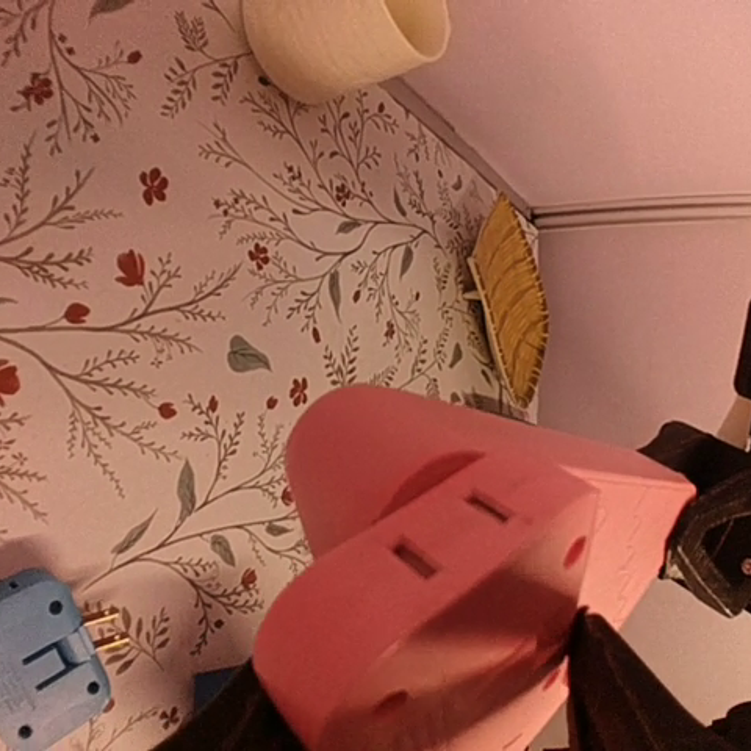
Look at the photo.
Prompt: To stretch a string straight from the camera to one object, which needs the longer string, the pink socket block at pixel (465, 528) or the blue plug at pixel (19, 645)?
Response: The blue plug.

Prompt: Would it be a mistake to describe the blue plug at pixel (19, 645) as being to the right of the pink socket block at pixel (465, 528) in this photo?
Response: Yes.

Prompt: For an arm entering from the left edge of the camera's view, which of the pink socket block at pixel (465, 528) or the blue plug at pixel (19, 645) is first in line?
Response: The blue plug.

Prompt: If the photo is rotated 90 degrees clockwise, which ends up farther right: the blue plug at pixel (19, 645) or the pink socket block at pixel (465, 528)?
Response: The pink socket block.

